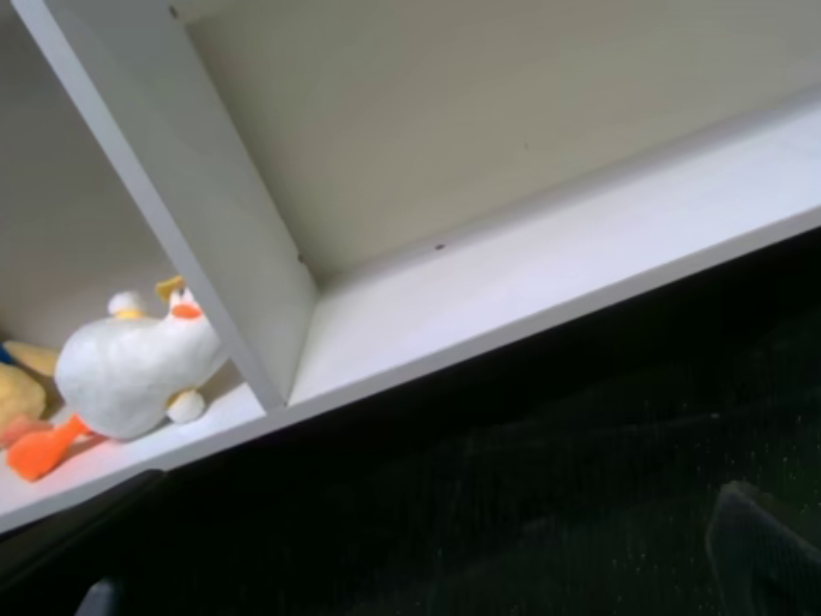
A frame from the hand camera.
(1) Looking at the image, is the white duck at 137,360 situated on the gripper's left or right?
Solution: left
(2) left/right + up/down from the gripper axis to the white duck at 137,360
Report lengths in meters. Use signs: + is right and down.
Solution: [-0.191, 0.112]
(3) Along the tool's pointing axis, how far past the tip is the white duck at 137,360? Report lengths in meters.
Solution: 0.208
